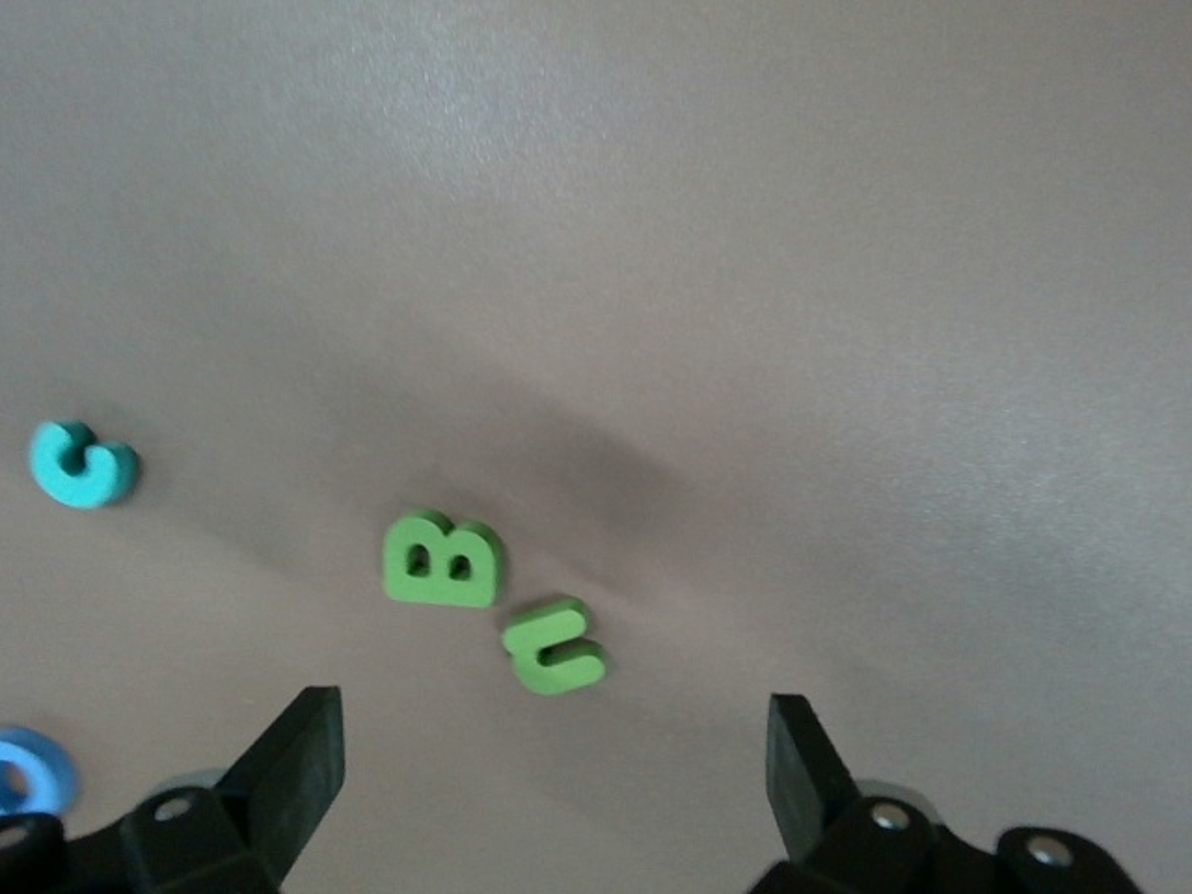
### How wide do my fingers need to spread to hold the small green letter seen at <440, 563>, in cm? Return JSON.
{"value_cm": 2.3}

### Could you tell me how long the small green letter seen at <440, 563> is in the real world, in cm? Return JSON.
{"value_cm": 3.3}

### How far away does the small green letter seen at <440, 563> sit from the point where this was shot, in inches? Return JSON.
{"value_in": 7.8}

